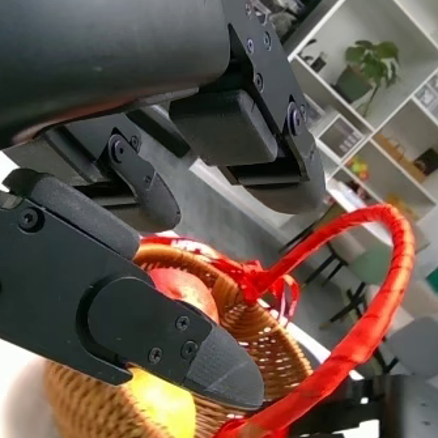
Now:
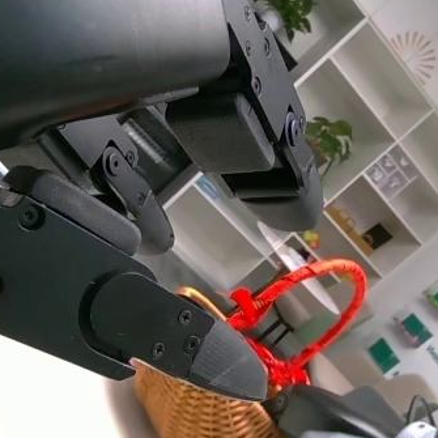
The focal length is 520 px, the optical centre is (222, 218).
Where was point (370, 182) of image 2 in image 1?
[420, 105]
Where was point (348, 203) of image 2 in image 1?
[397, 129]
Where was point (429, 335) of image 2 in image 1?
out of view
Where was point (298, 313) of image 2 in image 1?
[352, 247]
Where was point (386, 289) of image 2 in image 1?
out of view
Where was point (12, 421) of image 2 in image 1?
hidden
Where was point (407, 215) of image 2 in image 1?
out of view
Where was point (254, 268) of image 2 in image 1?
hidden
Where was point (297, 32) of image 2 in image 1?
out of view
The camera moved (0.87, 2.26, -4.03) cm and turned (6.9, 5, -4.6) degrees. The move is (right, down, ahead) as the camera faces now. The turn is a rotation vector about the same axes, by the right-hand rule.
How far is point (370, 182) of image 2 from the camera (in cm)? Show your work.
Match in image 1: (420, 105)
Lens distortion: small
Without the rotation = (420, 105) rotated by (-6.9, -5, 4.6) degrees = (372, 185)
Disparity in y = 185 - 182 = 3 px, too small to triangulate
Depth by eye: about 380.5 cm
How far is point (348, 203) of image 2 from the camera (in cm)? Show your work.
Match in image 1: (397, 129)
Lens distortion: small
Without the rotation = (397, 129) rotated by (-6.9, -5, 4.6) degrees = (350, 206)
Disparity in y = 206 - 203 = 3 px, too small to triangulate
Depth by eye: about 400.6 cm
